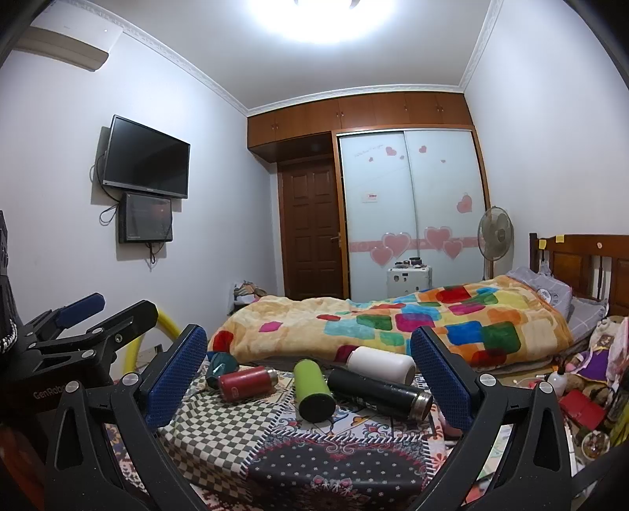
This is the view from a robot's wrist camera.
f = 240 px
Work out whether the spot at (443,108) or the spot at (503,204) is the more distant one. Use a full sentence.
Checking the spot at (443,108) against the spot at (503,204), the farther from the camera turns out to be the spot at (443,108).
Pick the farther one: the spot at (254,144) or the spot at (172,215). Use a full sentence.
Of the two, the spot at (254,144) and the spot at (172,215), the farther is the spot at (254,144).
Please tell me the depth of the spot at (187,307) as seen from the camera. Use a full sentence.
Along the camera's viewing axis, the spot at (187,307) is 5.4ft out.
